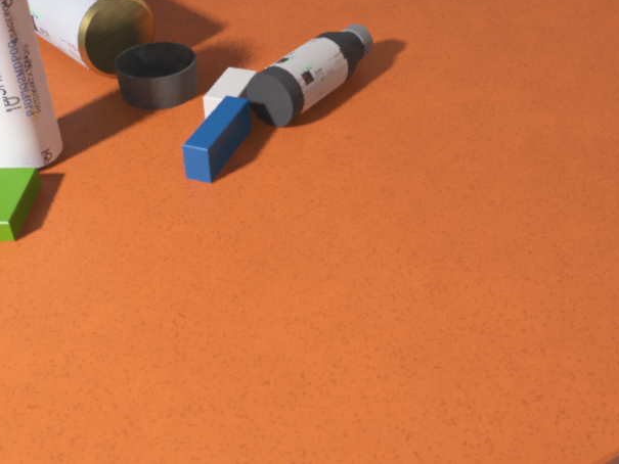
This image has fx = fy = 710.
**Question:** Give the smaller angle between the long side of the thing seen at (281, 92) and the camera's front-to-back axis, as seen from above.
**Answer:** about 35°

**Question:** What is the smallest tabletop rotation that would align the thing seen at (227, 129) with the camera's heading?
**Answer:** about 19°

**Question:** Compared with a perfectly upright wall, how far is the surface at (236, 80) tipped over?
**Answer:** about 90°

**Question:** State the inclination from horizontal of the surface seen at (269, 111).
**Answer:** about 90°

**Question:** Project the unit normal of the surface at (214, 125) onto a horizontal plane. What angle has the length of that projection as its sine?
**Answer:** about 0°

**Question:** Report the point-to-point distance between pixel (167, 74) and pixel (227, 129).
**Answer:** about 145 mm

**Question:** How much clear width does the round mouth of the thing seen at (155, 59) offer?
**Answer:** about 63 mm

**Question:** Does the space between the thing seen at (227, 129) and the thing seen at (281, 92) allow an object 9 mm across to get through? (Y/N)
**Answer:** Y

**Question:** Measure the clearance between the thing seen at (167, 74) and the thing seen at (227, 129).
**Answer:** about 52 mm

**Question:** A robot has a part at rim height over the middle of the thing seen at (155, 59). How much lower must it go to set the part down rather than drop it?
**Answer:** about 27 mm

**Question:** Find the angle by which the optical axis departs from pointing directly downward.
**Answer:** about 50°

